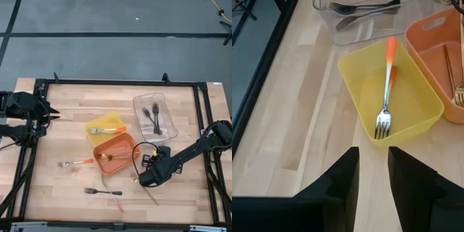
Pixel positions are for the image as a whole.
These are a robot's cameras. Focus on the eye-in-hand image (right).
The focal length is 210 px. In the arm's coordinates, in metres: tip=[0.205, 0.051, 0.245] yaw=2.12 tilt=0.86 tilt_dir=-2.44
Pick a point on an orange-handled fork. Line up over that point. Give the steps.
Orange-handled fork: pixel (387, 84)
Where the gripper would land: (388, 205)
Gap right in the image: about 0.014 m
Gap up in the image: about 0.201 m
Image right, in the arm's axes = (cos(yaw), sin(yaw)) = (cos(2.12), sin(2.12)) = (-0.522, 0.853)
Image up, in the arm's axes = (-sin(yaw), cos(yaw)) = (-0.853, -0.522)
Move = gap right * image right + gap up * image up = 0.014 * (-0.522, 0.853) + 0.201 * (-0.853, -0.522) = (-0.179, -0.093) m
Goal = tip + move = (0.205, 0.051) + (-0.179, -0.093) = (0.026, -0.042) m
Distance to move = sqrt((-0.179)^2 + (-0.093)^2) = 0.202 m
Lined up before moving (within 0.02 m)? 0.202 >= 0.02, so no
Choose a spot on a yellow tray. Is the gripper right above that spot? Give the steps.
Yellow tray: pixel (364, 84)
Where the gripper would land: (388, 205)
Gap right in the image: about -0.032 m
Gap up in the image: about 0.237 m
Image right, in the arm's axes = (cos(yaw), sin(yaw)) = (cos(2.12), sin(2.12)) = (-0.522, 0.853)
Image up, in the arm's axes = (-sin(yaw), cos(yaw)) = (-0.853, -0.522)
Move = gap right * image right + gap up * image up = -0.032 * (-0.522, 0.853) + 0.237 * (-0.853, -0.522) = (-0.185, -0.151) m
Goal = tip + move = (0.205, 0.051) + (-0.185, -0.151) = (0.020, -0.100) m
Distance to move = sqrt((-0.185)^2 + (-0.151)^2) = 0.239 m
Lined up (within 0.02 m)? 0.239 >= 0.02, so no
